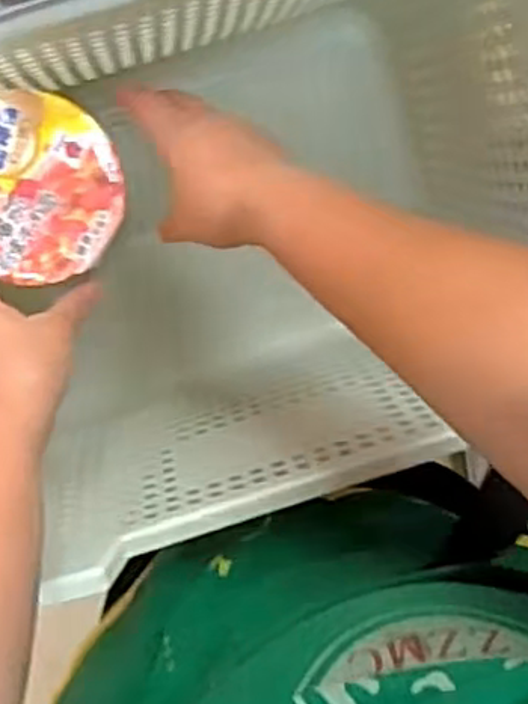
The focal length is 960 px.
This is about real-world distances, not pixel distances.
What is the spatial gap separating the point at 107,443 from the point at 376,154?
291mm

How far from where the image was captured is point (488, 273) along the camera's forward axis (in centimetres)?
32.7

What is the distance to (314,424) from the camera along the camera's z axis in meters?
0.589

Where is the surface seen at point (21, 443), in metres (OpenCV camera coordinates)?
(-0.117, 0.044, 0.460)

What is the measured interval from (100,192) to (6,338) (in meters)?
0.101

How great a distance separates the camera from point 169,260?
2.500ft

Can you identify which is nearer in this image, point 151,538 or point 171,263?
point 151,538

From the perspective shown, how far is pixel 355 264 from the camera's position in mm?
382

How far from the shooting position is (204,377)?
75.2cm

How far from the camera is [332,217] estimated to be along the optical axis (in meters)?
0.389

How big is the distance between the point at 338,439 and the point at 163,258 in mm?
267

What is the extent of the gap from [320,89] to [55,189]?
0.880ft

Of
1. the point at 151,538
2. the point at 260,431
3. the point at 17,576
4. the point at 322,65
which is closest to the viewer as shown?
the point at 17,576

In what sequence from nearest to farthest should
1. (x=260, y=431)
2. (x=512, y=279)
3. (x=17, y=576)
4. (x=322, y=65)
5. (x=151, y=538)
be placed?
(x=512, y=279), (x=17, y=576), (x=151, y=538), (x=260, y=431), (x=322, y=65)

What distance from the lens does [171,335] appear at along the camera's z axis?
0.770 meters

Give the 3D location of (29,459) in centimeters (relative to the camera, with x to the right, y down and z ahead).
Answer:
(-11.3, 5.1, 46.0)

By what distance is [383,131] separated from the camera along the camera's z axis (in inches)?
27.85

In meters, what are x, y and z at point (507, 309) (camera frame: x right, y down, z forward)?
(0.080, -0.014, 0.320)

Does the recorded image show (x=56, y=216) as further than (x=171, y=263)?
No

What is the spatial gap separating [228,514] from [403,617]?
0.185 m

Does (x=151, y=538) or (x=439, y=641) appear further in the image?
(x=151, y=538)

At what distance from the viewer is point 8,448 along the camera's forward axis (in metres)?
0.453

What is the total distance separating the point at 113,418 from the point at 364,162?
10.57 inches
